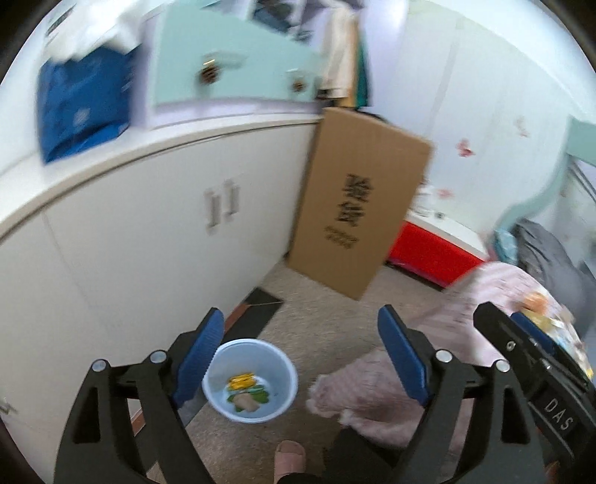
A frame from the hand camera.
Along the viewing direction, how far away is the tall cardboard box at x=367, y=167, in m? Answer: 0.803 meters
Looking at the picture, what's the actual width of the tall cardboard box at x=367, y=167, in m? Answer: 0.429 meters
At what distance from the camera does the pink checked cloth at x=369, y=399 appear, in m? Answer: 0.348 meters
